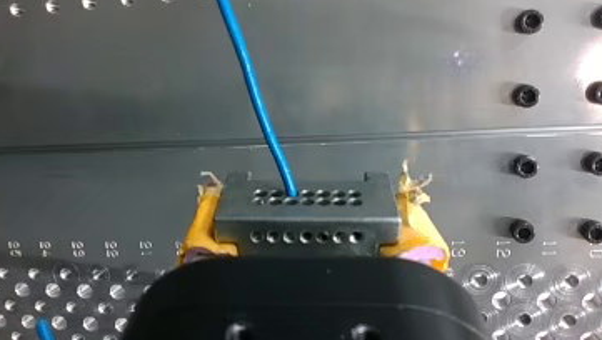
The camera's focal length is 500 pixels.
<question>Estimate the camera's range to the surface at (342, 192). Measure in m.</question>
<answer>Relative to the camera, the surface at (342, 192) sits at a depth of 0.128 metres.</answer>
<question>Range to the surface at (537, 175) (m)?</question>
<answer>The camera sees the surface at (537, 175) at a depth of 0.232 metres.</answer>
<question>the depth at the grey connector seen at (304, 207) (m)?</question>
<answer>The grey connector seen at (304, 207) sits 0.123 metres from the camera.</answer>
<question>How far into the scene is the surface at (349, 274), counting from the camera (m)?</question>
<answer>The camera depth at the surface at (349, 274) is 0.086 metres.</answer>
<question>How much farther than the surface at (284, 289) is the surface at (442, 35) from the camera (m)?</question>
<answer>In this image, the surface at (442, 35) is behind the surface at (284, 289) by roughly 0.146 metres.</answer>
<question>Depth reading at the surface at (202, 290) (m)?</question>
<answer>The camera's distance to the surface at (202, 290) comes out to 0.083 metres.</answer>
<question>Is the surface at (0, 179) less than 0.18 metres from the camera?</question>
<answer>No.</answer>
